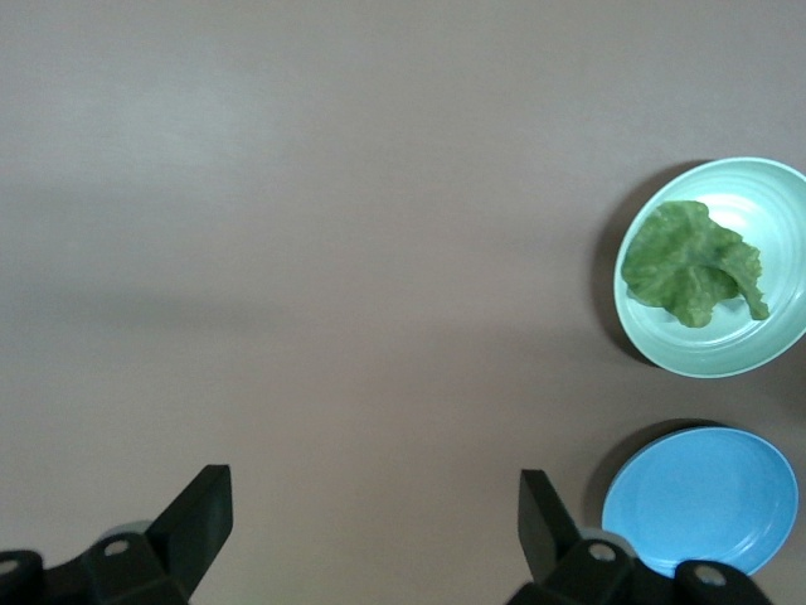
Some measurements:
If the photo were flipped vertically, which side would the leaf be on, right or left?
Right.
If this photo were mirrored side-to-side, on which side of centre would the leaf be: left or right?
Left.
